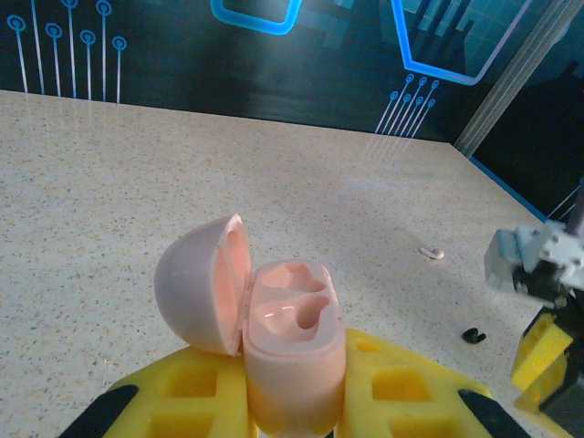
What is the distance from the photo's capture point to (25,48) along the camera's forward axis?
44.2 cm

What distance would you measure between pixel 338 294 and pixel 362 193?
22.0 cm

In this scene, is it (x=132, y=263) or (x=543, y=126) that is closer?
(x=132, y=263)

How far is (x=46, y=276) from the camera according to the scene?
0.286 metres

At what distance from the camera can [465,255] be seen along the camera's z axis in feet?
1.679

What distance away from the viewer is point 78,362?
0.810ft

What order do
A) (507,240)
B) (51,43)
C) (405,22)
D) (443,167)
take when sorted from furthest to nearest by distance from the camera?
(443,167) → (405,22) → (51,43) → (507,240)

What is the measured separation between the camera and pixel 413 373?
0.068 meters

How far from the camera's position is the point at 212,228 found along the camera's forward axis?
77 mm

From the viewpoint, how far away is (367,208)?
0.523 meters

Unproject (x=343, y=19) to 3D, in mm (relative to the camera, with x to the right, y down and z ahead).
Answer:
(83, -320, 568)

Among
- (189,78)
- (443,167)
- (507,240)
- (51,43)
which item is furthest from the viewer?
(443,167)

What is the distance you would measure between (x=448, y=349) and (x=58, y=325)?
1.170 ft

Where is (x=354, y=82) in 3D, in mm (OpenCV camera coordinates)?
(116, -252, 657)

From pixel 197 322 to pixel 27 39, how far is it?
0.541m

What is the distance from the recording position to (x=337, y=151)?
634mm

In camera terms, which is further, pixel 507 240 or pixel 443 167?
pixel 443 167

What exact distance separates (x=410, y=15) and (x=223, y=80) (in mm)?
343

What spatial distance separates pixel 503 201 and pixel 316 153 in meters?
0.406

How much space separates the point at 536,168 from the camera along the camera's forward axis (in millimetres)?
757

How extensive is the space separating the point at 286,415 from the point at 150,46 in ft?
1.785

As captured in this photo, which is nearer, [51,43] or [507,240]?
[507,240]

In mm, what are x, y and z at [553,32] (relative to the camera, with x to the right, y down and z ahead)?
(525, -373, 706)
